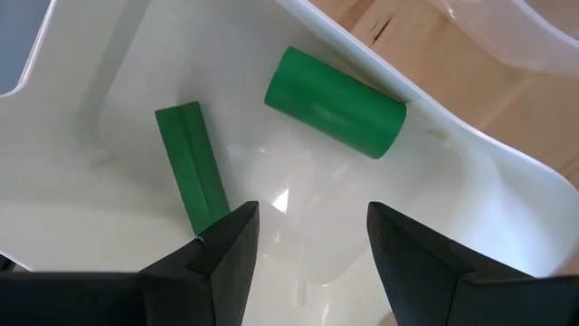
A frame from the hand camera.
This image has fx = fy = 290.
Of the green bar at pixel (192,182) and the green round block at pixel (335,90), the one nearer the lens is the green round block.
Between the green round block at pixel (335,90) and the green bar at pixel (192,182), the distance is 86 mm.
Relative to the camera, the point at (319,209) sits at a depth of 178 mm.
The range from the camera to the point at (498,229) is 111 mm.
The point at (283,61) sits 128 mm from the camera.
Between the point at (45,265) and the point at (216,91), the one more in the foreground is the point at (45,265).
